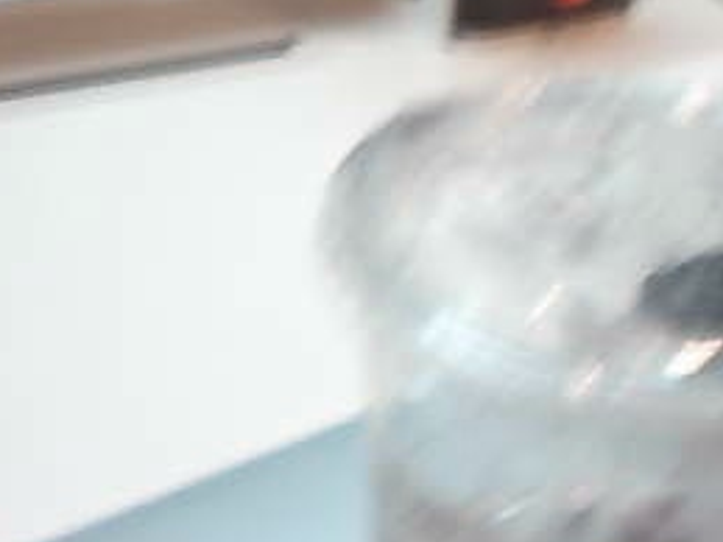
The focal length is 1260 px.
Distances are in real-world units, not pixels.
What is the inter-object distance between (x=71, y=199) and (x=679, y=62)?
0.333 meters

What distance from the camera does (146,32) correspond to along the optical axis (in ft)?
2.156

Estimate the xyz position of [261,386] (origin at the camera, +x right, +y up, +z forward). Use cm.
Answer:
(-3.0, -3.4, 38.9)

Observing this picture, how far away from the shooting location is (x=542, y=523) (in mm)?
157

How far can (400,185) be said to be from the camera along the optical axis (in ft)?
0.569

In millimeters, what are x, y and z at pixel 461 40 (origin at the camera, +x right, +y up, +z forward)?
(53, 122, 660)

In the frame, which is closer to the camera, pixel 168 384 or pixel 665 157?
pixel 665 157

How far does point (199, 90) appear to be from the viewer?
1.942ft

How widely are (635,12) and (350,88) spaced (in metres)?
0.217

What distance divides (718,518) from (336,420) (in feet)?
0.752

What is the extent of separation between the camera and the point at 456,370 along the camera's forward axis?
14.9 cm

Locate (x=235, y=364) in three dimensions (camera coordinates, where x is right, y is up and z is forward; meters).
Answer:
(-0.038, -0.028, 0.399)

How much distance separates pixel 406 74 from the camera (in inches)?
24.48

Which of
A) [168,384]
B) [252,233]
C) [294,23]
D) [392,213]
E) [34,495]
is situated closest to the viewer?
[392,213]

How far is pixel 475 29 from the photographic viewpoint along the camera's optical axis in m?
0.658

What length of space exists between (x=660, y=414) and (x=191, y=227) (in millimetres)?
349

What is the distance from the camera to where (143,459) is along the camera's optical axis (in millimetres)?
359

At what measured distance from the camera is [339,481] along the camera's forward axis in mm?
318

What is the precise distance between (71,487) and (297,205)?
0.175 meters

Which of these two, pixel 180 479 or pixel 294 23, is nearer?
pixel 180 479

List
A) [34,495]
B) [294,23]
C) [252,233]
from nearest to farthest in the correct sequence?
[34,495]
[252,233]
[294,23]

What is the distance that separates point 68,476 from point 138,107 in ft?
0.835

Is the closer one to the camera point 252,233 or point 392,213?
point 392,213
